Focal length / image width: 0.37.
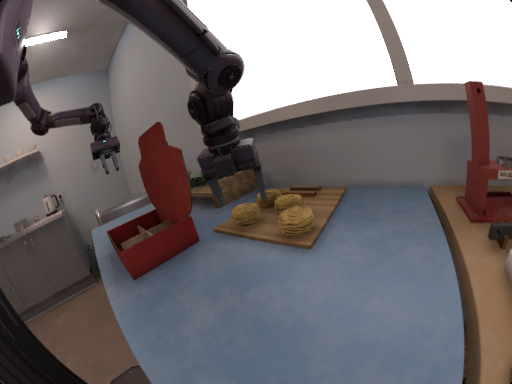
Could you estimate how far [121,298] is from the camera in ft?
0.762

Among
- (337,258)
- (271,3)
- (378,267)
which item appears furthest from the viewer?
(271,3)

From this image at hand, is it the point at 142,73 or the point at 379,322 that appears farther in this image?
the point at 142,73

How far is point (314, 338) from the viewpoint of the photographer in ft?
0.465

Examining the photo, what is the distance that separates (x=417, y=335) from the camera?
0.096m

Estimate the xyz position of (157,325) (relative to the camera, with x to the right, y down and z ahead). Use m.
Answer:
(-0.126, 0.171, 0.182)

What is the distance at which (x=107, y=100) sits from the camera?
1867 millimetres

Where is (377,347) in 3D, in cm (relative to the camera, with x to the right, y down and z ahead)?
(10.9, 14.0, 10.7)

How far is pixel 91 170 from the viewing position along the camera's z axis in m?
1.805

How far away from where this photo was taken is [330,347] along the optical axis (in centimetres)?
12.6

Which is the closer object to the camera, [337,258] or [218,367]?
[218,367]

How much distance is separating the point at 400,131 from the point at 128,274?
74.0 centimetres

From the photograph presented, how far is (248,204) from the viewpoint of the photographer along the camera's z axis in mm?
440

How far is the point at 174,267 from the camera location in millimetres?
315

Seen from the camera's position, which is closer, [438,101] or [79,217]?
[438,101]

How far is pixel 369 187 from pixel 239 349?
51.3cm

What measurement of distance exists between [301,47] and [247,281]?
63.5 cm

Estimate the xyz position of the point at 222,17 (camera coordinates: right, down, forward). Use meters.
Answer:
(-0.143, -0.744, 0.570)

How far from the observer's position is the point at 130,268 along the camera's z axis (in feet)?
0.913

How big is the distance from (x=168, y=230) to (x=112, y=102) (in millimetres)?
2615

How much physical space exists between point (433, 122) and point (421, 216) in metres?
0.284

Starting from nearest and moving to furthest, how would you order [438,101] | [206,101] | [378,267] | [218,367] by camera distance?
[218,367], [378,267], [206,101], [438,101]

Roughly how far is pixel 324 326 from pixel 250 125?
632 millimetres
